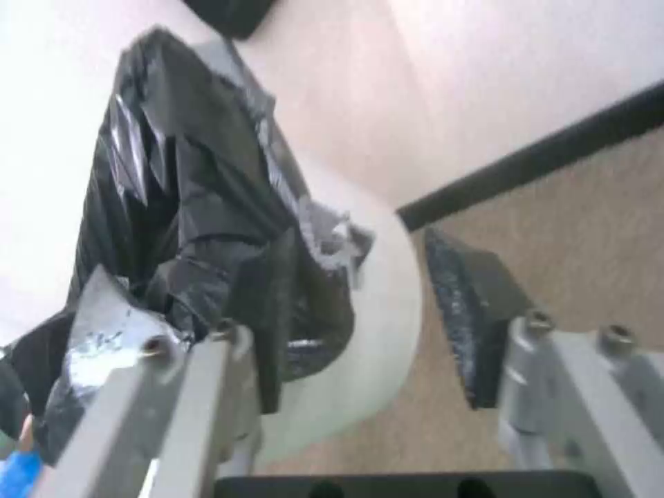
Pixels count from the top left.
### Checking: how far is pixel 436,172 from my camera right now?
about 0.596 meters

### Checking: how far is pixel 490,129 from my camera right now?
about 0.530 meters

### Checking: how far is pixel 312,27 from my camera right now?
about 0.458 meters

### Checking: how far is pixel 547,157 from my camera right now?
about 0.558 meters

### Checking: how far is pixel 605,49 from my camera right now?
about 0.433 meters

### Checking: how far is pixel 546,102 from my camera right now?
about 0.490 meters

